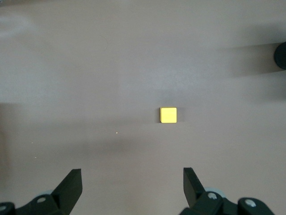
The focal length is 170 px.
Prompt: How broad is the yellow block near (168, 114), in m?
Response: My estimate is 0.055m.

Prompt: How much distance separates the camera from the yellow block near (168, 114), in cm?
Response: The depth is 56.2cm.

